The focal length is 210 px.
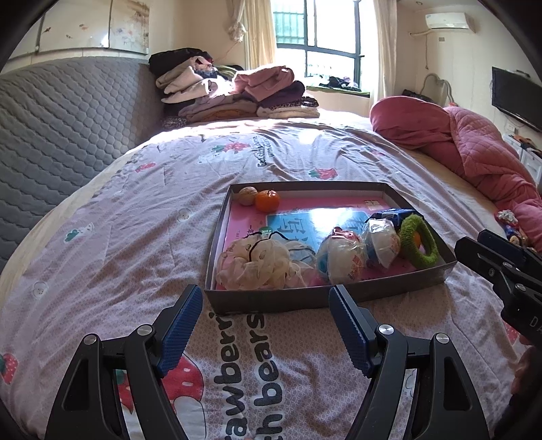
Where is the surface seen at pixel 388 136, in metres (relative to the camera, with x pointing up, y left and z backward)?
(0.415, -0.519, -0.727)

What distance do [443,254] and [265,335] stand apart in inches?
9.98

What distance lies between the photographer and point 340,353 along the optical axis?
15.2cm

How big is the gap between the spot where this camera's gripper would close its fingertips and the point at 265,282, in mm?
51

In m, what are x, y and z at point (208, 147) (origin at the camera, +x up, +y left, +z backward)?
(0.261, 0.184, -0.592)

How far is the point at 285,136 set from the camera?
0.662 metres

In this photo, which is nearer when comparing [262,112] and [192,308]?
[192,308]

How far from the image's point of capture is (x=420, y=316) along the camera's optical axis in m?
0.168

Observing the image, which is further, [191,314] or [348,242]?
[348,242]

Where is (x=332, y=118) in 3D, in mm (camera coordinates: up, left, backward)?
(670, -384, -1065)

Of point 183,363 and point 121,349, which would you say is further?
point 183,363

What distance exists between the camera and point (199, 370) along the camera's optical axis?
14.1cm

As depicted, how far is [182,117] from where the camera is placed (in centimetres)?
108.2

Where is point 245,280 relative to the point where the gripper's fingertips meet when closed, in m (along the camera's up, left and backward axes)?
(-0.008, 0.020, -0.051)

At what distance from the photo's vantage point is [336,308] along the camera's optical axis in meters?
0.102

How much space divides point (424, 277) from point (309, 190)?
0.243 metres

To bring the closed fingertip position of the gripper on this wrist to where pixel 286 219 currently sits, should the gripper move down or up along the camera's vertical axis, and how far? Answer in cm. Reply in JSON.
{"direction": "up", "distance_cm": 5.5}

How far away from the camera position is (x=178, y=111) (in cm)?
107.6

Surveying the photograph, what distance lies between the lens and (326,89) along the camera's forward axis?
2.283 metres

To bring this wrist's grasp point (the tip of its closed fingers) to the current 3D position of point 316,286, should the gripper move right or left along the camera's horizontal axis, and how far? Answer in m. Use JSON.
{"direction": "right", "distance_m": 0.043}

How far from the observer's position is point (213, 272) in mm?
212

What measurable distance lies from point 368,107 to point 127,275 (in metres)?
3.288

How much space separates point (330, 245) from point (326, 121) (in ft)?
3.473

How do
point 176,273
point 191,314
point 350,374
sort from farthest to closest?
point 176,273, point 350,374, point 191,314

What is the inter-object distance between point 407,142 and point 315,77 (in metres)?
2.545

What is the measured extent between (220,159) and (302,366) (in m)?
0.497

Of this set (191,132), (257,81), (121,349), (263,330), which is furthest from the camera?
(257,81)
